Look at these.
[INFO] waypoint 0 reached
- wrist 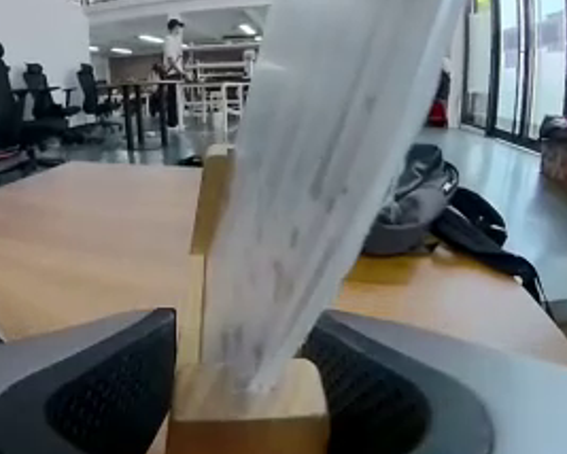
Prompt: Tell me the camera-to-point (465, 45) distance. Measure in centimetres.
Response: 415

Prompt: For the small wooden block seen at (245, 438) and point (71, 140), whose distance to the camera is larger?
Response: point (71, 140)

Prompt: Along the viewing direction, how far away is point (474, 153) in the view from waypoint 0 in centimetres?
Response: 314

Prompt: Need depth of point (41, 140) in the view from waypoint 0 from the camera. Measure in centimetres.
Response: 197

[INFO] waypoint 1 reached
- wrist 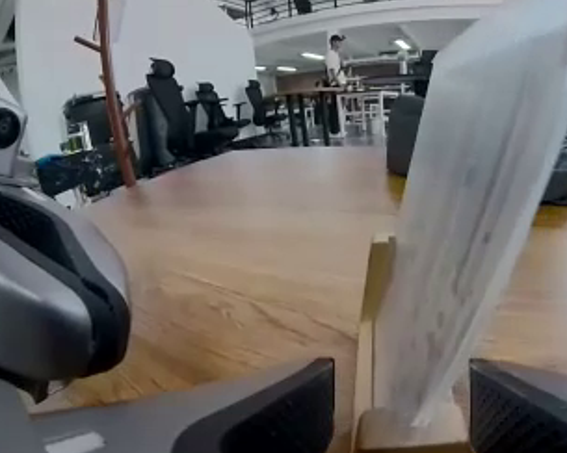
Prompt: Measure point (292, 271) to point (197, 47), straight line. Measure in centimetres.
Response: 466

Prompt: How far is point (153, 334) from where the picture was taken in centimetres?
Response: 19

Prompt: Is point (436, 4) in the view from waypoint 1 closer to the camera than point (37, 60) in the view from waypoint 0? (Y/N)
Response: N

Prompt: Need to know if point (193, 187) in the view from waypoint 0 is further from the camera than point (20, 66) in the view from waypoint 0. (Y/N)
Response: N

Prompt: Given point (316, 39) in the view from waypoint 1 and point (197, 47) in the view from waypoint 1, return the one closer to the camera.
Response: point (197, 47) in the view from waypoint 1

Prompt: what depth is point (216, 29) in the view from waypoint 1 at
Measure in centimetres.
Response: 413

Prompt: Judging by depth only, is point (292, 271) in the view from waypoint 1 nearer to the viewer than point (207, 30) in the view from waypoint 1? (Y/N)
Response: Y

